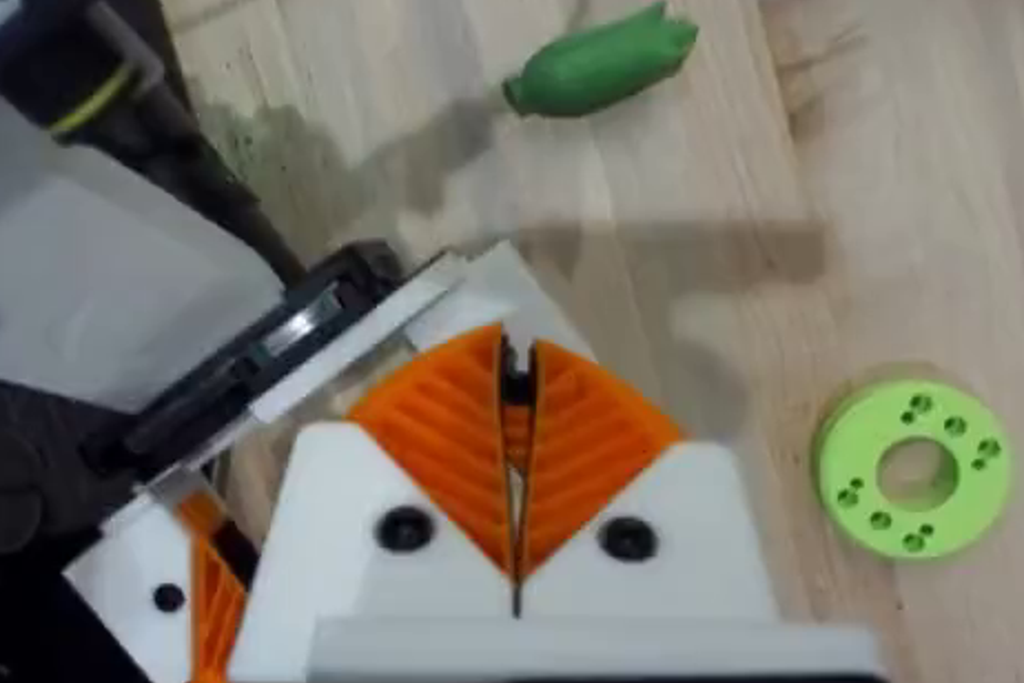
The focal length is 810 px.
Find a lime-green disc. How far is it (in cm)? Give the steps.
Position in the image: (898, 411)
Opposite edges: (816, 469), (1011, 469)
Apparent size = 1011 − 816 = 195 px
True size ≈ 8.9 cm
Distance from the camera = focal length × true size ÷ apparent size = 810 × 8.9 ÷ 195 = 37.0 cm
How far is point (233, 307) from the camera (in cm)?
22.0
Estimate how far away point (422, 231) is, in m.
0.42
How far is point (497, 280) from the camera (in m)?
0.23
